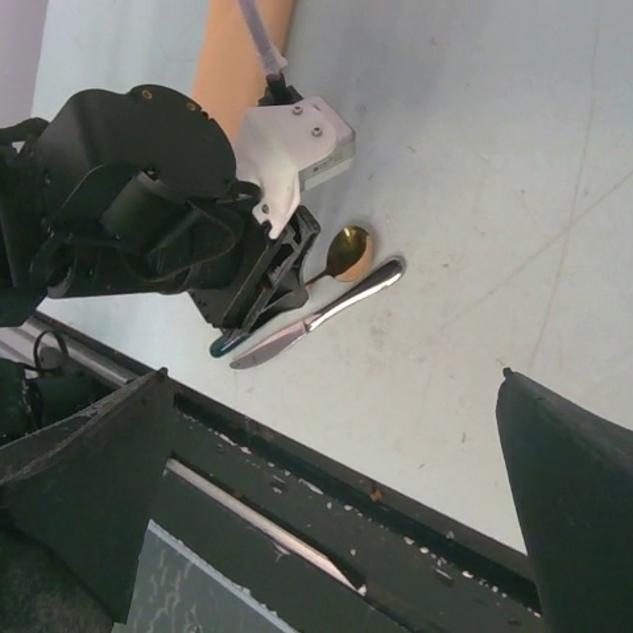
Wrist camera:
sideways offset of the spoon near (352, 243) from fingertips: Right: 1.2cm.
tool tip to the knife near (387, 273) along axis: 20.7cm.
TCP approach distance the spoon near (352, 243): 23.4cm.
